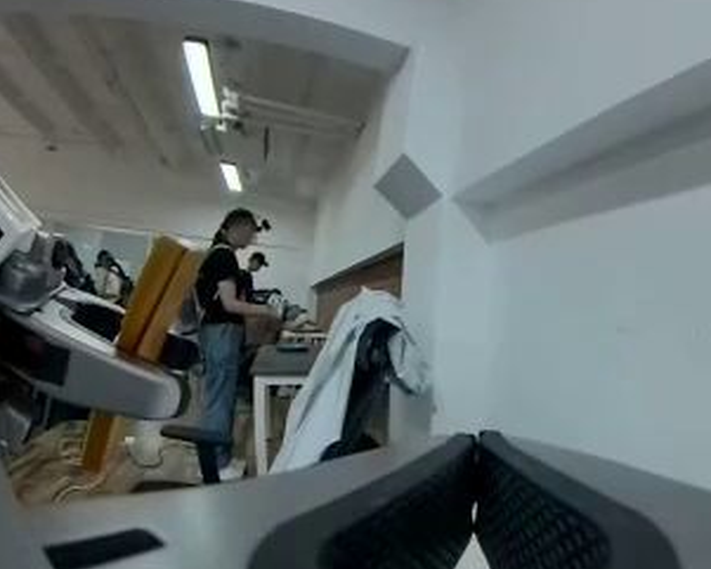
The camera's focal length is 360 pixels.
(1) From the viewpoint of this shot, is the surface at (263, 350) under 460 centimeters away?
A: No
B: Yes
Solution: B: Yes
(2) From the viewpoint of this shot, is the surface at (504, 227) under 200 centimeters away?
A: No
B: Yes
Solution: B: Yes
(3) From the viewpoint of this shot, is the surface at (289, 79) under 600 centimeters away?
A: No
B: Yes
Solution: B: Yes
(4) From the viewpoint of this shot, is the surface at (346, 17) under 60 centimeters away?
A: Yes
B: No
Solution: B: No
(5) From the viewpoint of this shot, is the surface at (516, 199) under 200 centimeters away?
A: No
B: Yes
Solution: B: Yes
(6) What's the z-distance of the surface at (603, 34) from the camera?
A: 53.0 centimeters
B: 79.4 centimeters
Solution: A: 53.0 centimeters
